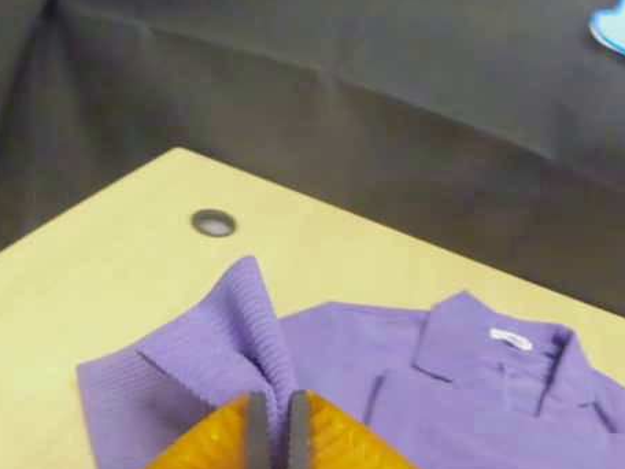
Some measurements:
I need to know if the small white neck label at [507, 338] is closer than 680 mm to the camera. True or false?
True
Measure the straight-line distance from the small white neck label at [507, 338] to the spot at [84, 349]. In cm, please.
43.3
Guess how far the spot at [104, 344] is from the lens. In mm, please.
328
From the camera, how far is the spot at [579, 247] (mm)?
568
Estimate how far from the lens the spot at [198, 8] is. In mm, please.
615
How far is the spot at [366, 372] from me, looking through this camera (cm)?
36.0
